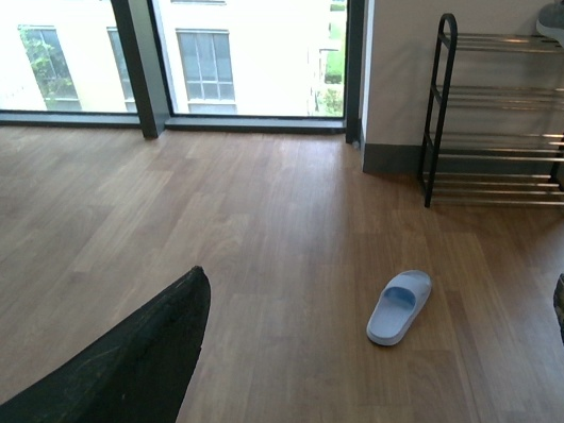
Which thirds line could the pale blue-white foam slide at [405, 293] reach without crossing the centre of the frame: right or left?
right
Pushing the pale blue-white foam slide leftward: does that bring it nearer the image centre?
yes
